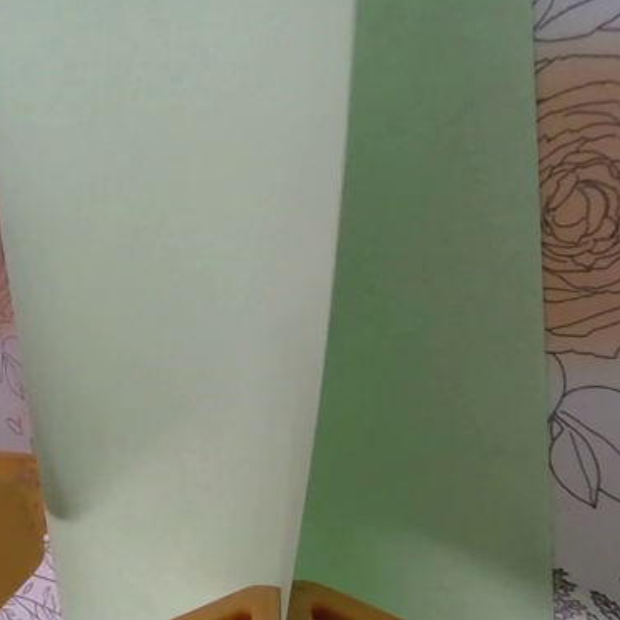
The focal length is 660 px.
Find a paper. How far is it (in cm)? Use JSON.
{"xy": [426, 522], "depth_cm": 10.5}
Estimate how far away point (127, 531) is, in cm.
15.4
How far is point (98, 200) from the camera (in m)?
0.140
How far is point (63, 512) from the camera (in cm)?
16.3
